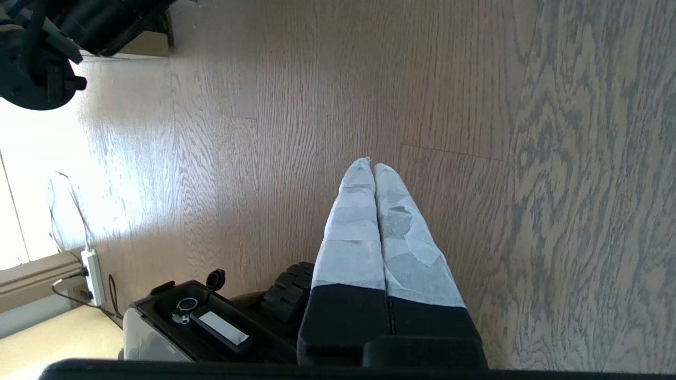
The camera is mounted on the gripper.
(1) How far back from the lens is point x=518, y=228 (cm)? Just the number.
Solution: 36.4
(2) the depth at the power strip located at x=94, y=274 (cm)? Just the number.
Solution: 119.9
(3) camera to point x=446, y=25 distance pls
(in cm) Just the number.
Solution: 36.0
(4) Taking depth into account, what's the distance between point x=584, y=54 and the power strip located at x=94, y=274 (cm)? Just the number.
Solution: 147.4
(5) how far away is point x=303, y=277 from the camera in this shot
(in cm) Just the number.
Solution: 47.1
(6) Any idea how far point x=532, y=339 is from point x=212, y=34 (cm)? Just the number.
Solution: 64.8
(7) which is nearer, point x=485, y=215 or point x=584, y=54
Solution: point x=584, y=54
